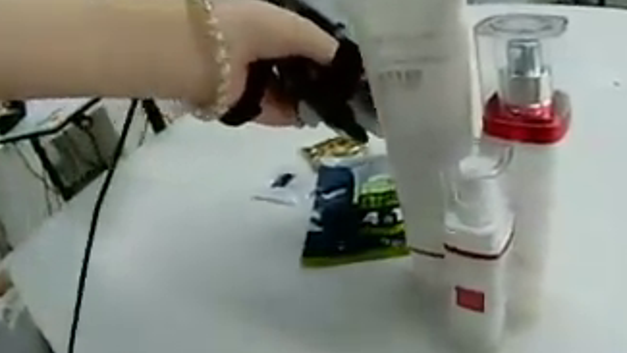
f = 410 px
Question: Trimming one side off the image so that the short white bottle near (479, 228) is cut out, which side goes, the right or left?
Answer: right

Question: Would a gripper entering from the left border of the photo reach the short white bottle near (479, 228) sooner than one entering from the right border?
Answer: no

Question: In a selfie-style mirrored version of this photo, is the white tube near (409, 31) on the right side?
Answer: no

